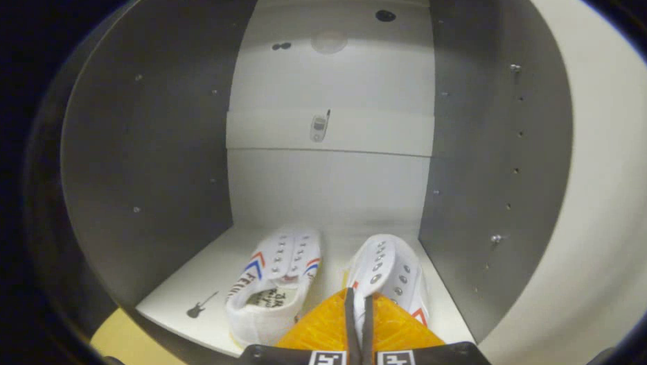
Query: How far does the cabinet floor at column 203, row 280 lie from the point of view of this shot?
Result: 23.2 cm
Query: Tell me: point column 343, row 155 or point column 461, row 169, which is nearer the camera?
Result: point column 461, row 169
Query: Is the camera more than 80 cm away from point column 248, row 223?
Result: no
Query: Is point column 438, row 333 or is point column 452, row 189 the farther one from the camera?
Result: point column 452, row 189
Query: Can you tell how far point column 275, row 87 is from the camera?
Result: 34.0 cm
Query: Estimate how far from the lens point column 373, row 75 is.
Result: 31.5 cm
Query: What's the as-the-crow-flies distance from point column 275, row 87 to the cabinet floor at column 203, row 280?
Result: 33.9 cm
